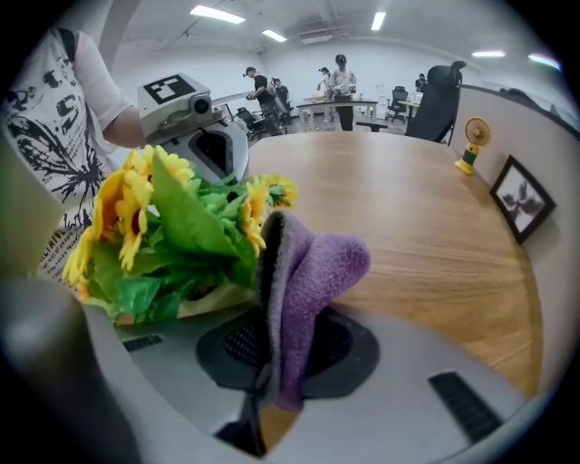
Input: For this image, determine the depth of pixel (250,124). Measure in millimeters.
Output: Depth: 2727 mm.
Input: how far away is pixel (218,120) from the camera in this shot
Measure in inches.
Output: Maybe 5.2 in.
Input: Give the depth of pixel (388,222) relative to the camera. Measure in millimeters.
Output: 167 mm, roughly.
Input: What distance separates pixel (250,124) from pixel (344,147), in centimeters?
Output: Somewhere around 347.8 cm.
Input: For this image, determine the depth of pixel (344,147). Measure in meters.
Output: About 0.335 m.
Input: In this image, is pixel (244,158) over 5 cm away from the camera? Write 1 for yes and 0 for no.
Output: 1
